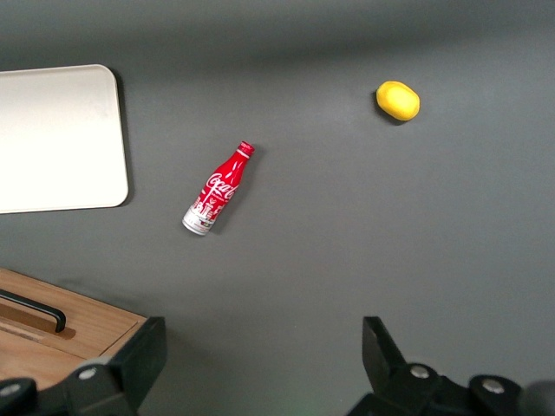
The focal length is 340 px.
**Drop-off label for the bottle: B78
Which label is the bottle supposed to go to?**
Label B78

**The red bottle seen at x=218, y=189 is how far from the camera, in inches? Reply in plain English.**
It's roughly 23.5 inches from the lens.

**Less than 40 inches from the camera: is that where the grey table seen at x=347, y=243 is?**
yes

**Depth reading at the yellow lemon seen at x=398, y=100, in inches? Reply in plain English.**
The yellow lemon seen at x=398, y=100 sits about 22.8 inches away.

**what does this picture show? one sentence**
It shows a few objects, including a cola bottle and a lemon, on a grey surface seen from above a robot gripper.

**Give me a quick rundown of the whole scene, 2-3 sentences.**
A red and white Coca-Cola bottle lies on a plain grey surface, with a yellow lemon off to the upper right and a pale flat tray at the left edge. A wooden piece with a black handle sits in the lower left. Black gripper parts show along the bottom of the frame.

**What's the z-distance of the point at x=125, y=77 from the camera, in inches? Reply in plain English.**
That's 24.7 inches.

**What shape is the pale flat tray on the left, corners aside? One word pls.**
Rectangular

